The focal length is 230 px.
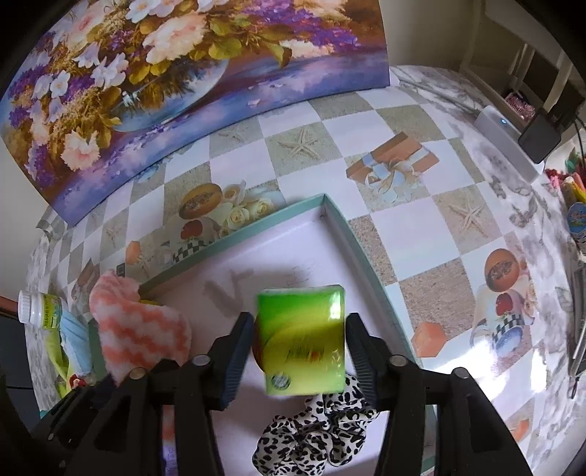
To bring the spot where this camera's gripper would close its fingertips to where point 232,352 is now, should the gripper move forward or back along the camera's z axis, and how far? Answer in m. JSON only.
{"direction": "back", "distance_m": 0.045}

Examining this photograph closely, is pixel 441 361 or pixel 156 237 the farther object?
pixel 156 237

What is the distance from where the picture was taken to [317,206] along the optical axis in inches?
6.62

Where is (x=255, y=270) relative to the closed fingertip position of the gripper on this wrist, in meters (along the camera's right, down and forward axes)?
(-0.035, -0.026, 0.050)

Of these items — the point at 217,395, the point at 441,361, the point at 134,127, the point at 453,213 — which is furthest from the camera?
the point at 134,127

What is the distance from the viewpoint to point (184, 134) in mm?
230

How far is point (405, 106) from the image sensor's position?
20.7cm

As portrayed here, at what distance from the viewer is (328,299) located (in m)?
0.117

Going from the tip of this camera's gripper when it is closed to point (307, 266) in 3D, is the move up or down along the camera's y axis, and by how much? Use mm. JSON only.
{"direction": "up", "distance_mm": 30}

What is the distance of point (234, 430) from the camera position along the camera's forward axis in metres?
0.144

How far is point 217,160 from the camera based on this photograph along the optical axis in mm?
223

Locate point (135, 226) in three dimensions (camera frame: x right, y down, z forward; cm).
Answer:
(-19.8, -3.8, 22.2)

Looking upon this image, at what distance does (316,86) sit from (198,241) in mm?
228

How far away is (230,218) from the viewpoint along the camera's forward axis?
19.9 cm

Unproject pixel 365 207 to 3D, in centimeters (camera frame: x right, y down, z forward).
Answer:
(5.8, -4.3, 18.2)

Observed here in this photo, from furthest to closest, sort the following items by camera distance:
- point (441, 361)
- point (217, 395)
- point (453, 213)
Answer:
point (453, 213) → point (441, 361) → point (217, 395)

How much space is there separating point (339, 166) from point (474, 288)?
0.541ft

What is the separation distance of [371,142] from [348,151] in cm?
2.8

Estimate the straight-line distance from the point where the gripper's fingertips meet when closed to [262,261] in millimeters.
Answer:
67

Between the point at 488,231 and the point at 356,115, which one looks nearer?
the point at 488,231

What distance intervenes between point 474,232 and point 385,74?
0.229 meters

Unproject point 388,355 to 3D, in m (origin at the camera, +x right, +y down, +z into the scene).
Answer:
(0.038, 0.040, 0.081)

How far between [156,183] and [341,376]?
286 mm

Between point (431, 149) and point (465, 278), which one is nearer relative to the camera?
point (465, 278)

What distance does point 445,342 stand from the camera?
0.141m

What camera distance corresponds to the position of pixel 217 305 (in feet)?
0.579

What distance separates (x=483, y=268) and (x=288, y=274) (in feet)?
0.577
